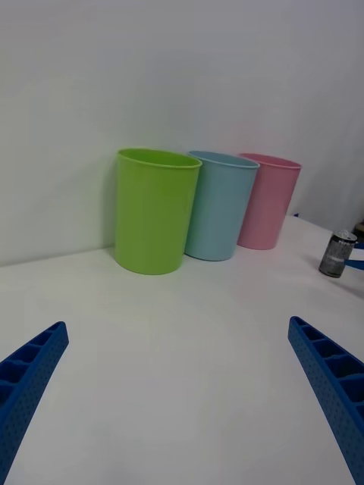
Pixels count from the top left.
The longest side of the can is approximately 10.8 cm.
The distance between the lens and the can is 64.8 cm.
